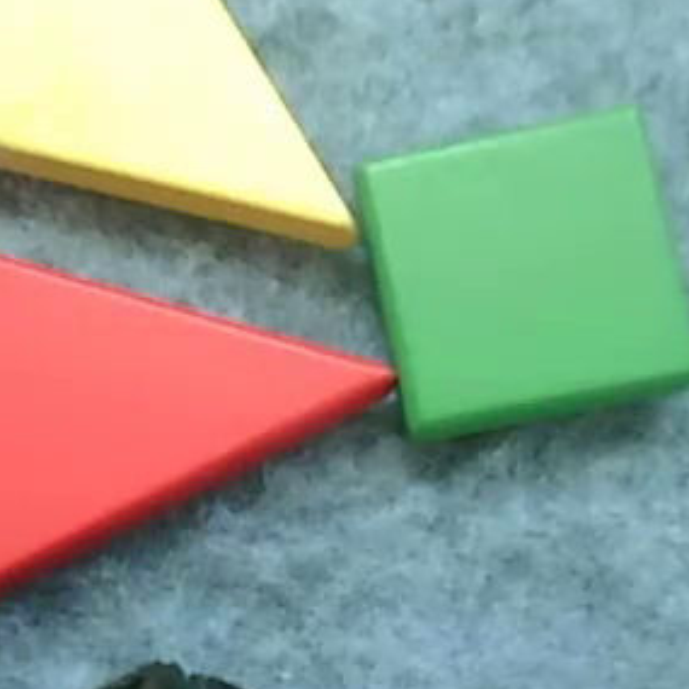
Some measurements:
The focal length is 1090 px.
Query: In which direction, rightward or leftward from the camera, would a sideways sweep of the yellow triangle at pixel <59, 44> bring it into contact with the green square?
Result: rightward
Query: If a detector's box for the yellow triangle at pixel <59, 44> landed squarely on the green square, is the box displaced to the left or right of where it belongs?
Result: right
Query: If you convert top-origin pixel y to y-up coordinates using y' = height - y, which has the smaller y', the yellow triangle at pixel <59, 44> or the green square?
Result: the green square
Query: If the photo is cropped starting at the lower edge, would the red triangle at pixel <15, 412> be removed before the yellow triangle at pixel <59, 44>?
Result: yes
